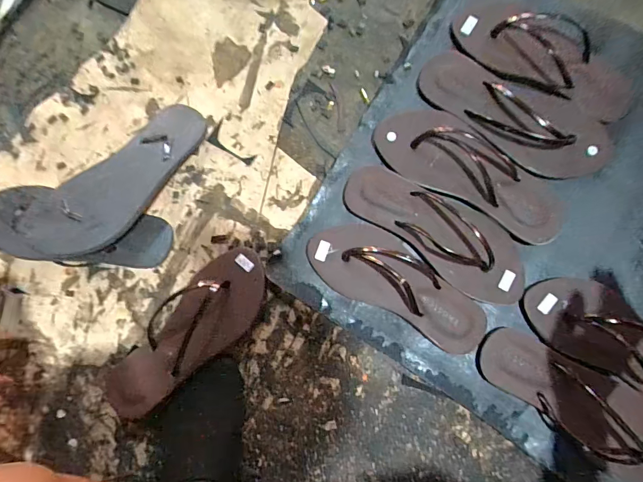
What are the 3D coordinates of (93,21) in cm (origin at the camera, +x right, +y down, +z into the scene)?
(-33.9, -32.6, 56.8)

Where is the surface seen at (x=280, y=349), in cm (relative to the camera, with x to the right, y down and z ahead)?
(-5.3, 14.2, 50.3)

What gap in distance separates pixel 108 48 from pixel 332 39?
32.5 cm

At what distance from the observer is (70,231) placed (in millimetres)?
458

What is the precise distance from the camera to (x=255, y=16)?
0.55 meters

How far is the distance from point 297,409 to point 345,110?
1.338 feet

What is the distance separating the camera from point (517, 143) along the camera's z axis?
0.50m

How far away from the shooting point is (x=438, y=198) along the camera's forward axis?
0.49 metres

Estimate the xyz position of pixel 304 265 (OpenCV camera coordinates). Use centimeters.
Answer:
(-2.2, 3.1, 49.8)

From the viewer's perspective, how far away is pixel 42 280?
535 mm

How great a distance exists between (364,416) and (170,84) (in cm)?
52.8

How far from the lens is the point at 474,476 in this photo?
0.47 meters

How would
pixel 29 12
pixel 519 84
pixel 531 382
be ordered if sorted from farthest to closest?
pixel 29 12
pixel 519 84
pixel 531 382

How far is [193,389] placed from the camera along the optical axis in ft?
1.59

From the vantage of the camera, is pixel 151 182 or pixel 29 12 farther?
pixel 29 12

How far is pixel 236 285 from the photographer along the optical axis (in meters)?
0.50

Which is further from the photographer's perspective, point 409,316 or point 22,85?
point 22,85

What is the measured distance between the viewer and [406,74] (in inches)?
20.66

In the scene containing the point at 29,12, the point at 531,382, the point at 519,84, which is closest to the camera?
the point at 531,382

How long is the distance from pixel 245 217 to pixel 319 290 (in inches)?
5.63

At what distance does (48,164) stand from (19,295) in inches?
7.41

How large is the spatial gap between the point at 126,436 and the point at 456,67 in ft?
2.14

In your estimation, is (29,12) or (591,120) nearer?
(591,120)
